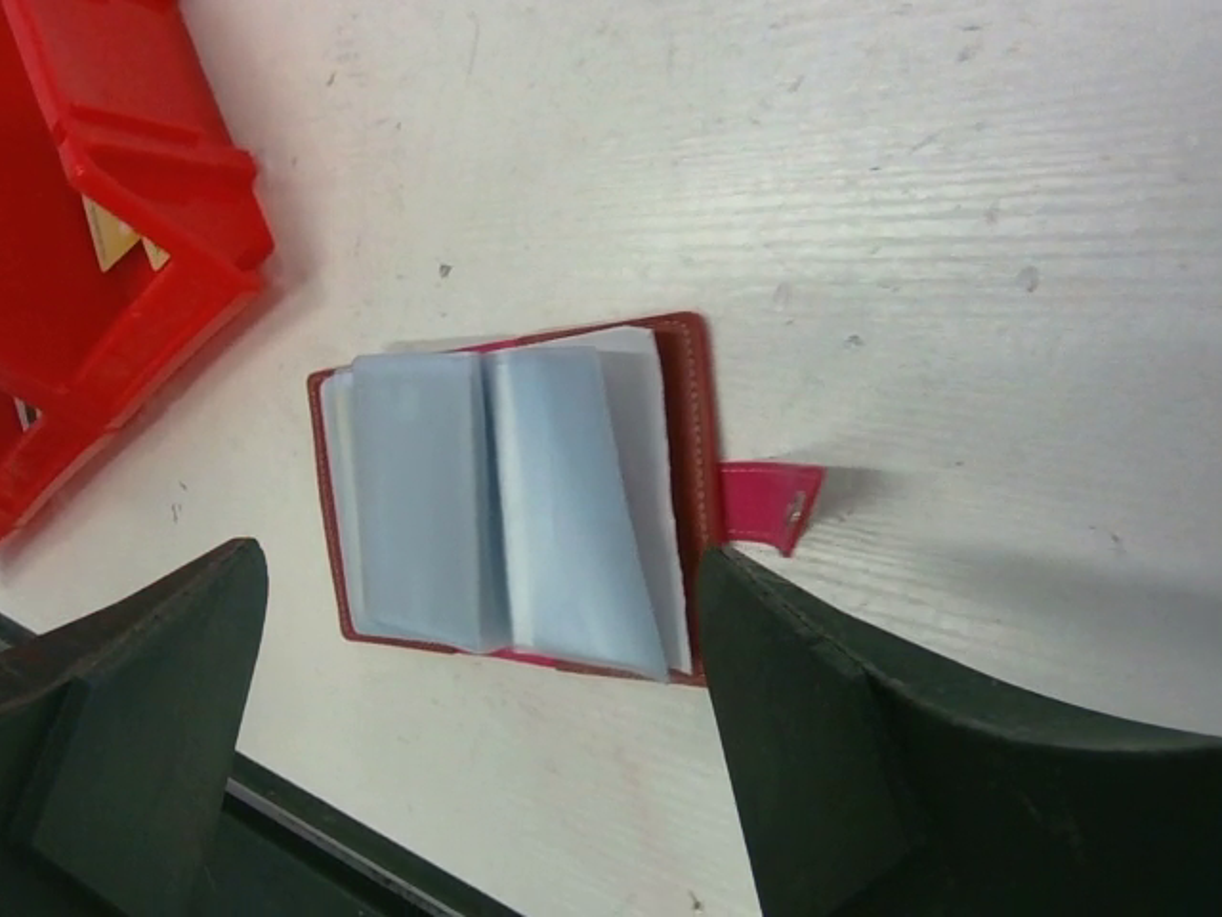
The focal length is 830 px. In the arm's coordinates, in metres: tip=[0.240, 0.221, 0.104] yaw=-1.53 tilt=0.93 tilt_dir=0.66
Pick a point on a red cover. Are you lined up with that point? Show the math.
Red cover: pixel (676, 329)
Spot straight below the gripper: (701, 479)
Offset right in the picture: about -0.009 m
Offset up in the picture: about 0.039 m
Picture right, in the arm's axes = (cos(yaw), sin(yaw)) = (cos(-1.53), sin(-1.53)) = (0.041, -0.999)
Picture up, in the arm's axes = (-sin(yaw), cos(yaw)) = (0.999, 0.041)
Move = offset right * picture right + offset up * picture up = -0.009 * (0.041, -0.999) + 0.039 * (0.999, 0.041) = (0.039, 0.011) m
New position = tip + move = (0.240, 0.221) + (0.039, 0.011) = (0.279, 0.232) m
Distance to move = sqrt(0.039^2 + 0.011^2) = 0.041 m
Lined up (within 0.02 m)? 0.041 >= 0.02, so no
